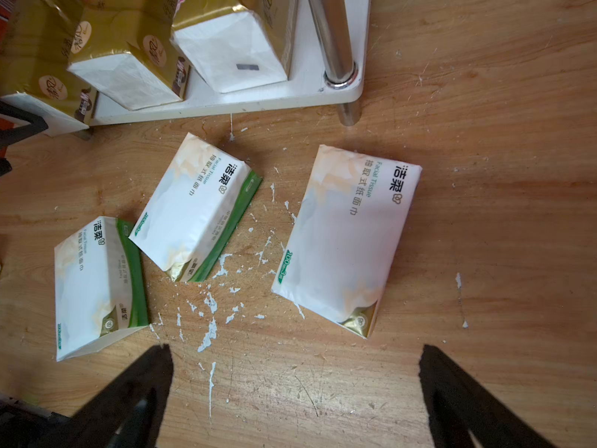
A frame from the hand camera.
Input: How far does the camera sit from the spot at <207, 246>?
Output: 10.9 in
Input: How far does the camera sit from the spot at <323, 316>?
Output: 7.8 in
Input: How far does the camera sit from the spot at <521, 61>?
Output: 9.5 in
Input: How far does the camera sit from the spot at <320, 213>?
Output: 8.5 in
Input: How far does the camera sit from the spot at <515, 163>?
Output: 8.8 in
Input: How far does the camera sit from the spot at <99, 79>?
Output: 10.0 in
